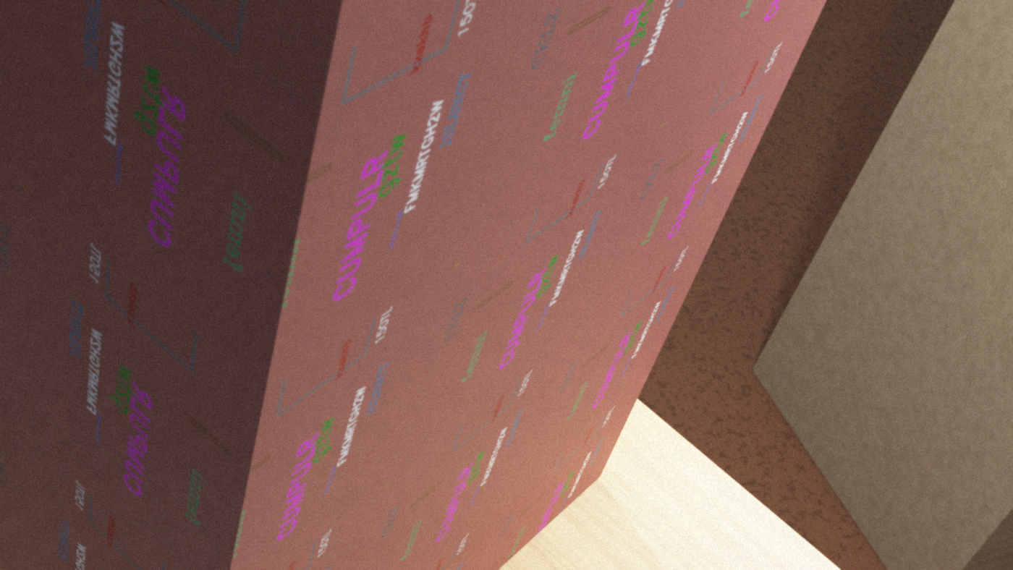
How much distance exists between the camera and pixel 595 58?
219 millimetres

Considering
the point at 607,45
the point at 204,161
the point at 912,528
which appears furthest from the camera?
the point at 912,528

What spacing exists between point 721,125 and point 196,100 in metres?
0.139

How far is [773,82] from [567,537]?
0.145 meters

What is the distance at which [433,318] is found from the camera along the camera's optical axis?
0.233 meters

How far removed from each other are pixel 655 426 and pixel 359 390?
0.699 feet

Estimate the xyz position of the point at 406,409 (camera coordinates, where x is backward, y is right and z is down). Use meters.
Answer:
(-0.248, -0.017, 0.021)

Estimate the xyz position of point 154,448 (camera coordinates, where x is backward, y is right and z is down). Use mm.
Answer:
(-227, -54, 25)

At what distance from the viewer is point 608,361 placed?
337mm

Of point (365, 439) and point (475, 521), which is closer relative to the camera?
point (365, 439)

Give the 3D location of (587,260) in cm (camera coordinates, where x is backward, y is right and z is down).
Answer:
(-27.8, 1.5, -0.5)

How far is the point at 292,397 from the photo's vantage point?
0.208m

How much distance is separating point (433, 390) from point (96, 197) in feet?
0.239

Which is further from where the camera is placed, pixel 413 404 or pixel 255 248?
pixel 413 404

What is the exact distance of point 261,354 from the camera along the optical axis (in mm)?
196

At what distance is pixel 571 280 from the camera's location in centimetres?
27.7

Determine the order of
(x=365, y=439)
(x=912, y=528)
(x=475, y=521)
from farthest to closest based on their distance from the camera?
1. (x=912, y=528)
2. (x=475, y=521)
3. (x=365, y=439)

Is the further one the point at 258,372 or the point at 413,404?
the point at 413,404

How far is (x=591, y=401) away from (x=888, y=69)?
309.0cm

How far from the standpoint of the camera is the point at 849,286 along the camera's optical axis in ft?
7.433

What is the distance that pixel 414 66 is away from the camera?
17.6 cm

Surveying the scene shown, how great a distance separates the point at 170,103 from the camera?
183 millimetres

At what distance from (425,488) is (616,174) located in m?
0.073
